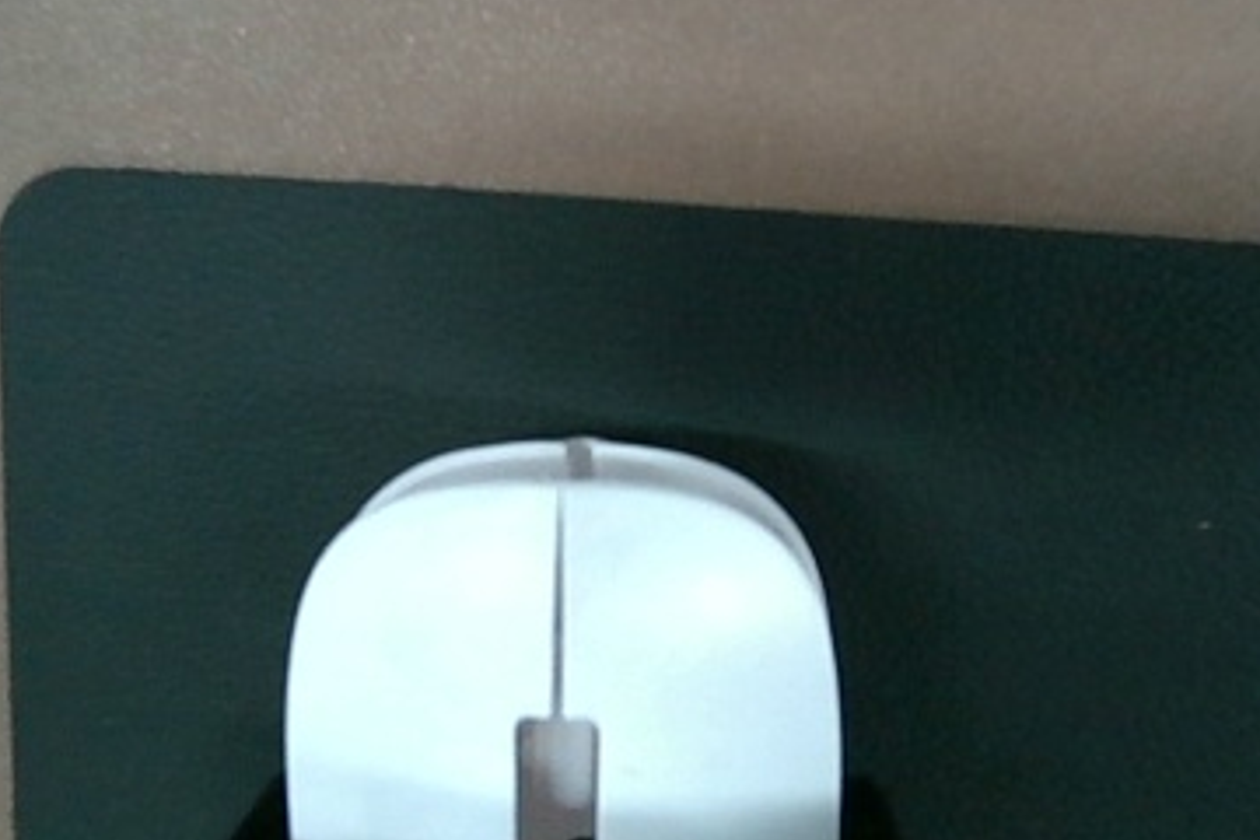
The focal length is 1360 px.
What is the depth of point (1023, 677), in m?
0.16
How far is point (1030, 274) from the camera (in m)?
0.15
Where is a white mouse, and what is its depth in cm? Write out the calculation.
Location: (565, 712)
Endpoints: (292, 822), (838, 822)
Span in the image = 838 - 292 = 546 px
Real span ≈ 5.5 cm
Depth = focal length × real span / span in the image = 1360 × 5.5 / 546 = 13.7 cm
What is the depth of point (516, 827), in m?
0.13
